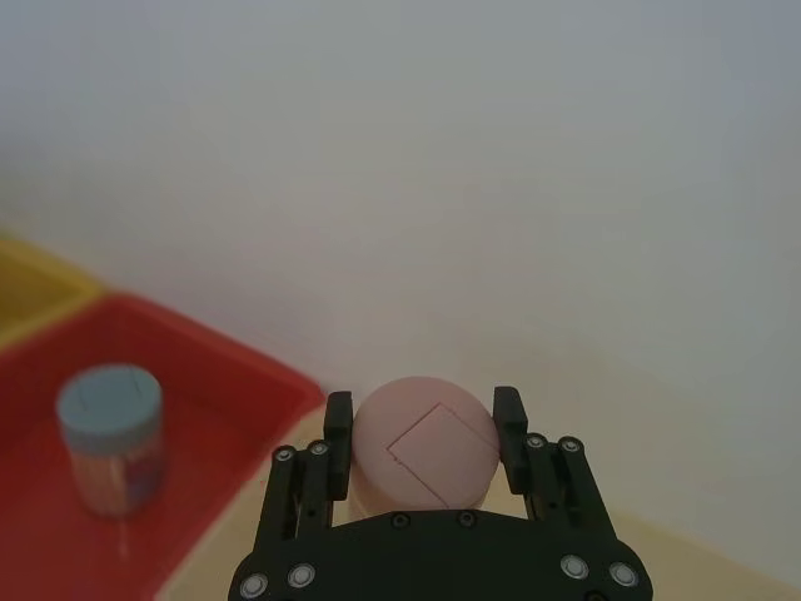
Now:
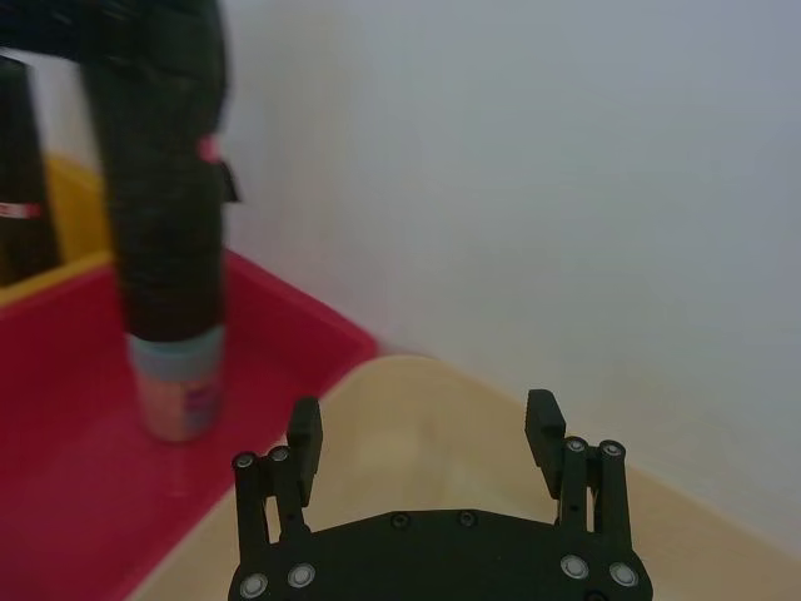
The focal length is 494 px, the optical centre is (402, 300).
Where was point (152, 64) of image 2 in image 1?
moved
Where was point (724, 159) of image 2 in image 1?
[622, 201]
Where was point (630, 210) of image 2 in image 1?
[546, 250]
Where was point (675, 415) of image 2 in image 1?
[607, 432]
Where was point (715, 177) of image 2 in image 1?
[616, 217]
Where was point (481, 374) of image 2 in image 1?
hidden
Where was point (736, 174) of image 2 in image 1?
[634, 214]
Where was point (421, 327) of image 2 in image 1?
[363, 369]
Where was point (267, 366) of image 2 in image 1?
[211, 422]
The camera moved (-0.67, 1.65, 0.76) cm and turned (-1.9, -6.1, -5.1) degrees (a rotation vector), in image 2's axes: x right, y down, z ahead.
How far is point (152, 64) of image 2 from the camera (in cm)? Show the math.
Match in image 1: it moved, so can't triangulate
Estimated depth: about 16.4 cm
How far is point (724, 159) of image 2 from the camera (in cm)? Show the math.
Match in image 1: (622, 201)
Lens distortion: small
Corrected for the turn = (622, 201) rotated by (1.9, 6.1, 5.1) degrees = (700, 201)
Parallax in y = 201 - 159 = 42 px
Pixels from centre = 201 - 300 = -99 px
Depth = (focal length * move down - pixels from centre * move ahead) / parallax = (494 * 1.65 - (-99) * 0.76) / 42 = (815.1 - (-75.24)) / 42 = 890.34 / 42 = 21.2 cm
